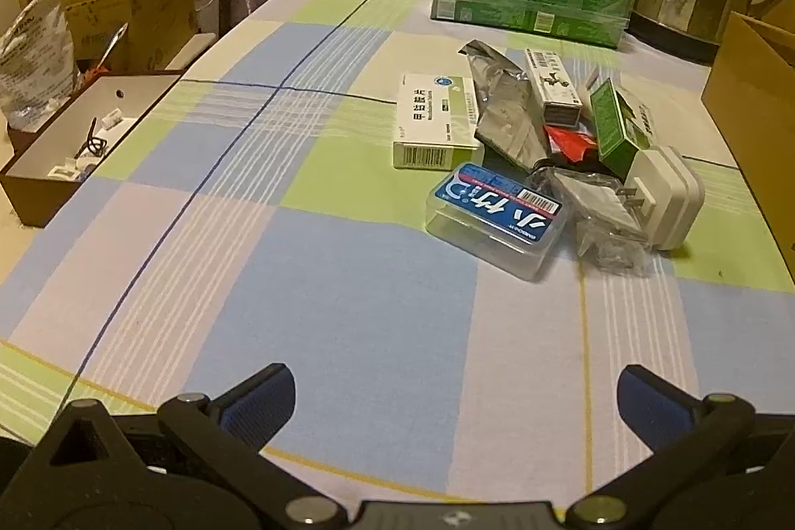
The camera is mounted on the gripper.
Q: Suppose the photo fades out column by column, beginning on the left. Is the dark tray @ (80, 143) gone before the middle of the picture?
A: yes
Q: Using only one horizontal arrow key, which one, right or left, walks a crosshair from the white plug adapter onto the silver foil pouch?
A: left
